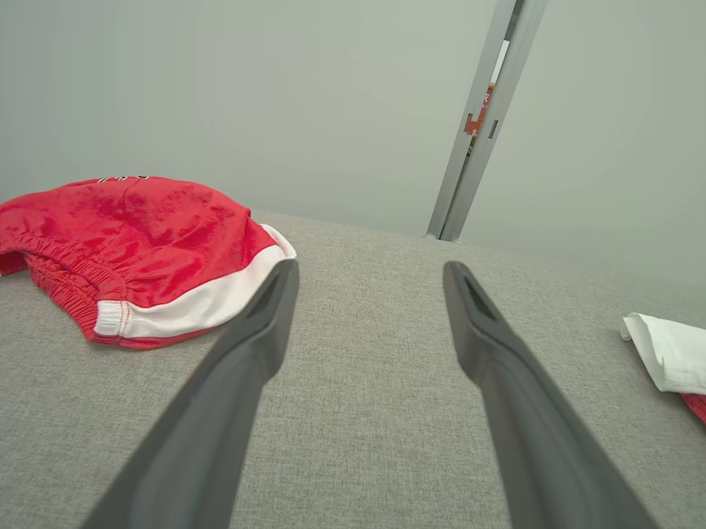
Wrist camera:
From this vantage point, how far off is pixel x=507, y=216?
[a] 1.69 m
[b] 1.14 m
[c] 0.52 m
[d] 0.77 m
[d] 0.77 m
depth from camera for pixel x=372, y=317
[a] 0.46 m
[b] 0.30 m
[b] 0.30 m
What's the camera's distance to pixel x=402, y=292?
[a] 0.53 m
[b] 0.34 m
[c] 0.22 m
[b] 0.34 m
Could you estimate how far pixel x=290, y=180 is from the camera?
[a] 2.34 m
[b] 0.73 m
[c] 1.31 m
[b] 0.73 m
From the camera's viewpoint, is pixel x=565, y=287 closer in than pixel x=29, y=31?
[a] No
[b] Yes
[b] Yes
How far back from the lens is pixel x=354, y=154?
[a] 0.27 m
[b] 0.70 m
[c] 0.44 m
[b] 0.70 m
